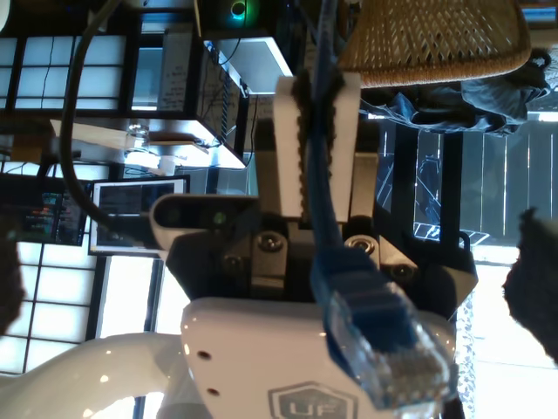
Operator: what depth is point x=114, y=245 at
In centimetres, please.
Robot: 216.2 centimetres
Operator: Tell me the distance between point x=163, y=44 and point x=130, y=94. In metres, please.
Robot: 0.281 metres
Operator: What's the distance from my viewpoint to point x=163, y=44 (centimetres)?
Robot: 251.3 centimetres
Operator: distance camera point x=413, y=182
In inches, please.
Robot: 95.7 inches
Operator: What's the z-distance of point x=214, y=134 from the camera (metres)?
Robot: 1.857 metres
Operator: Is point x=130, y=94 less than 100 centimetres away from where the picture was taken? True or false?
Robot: False
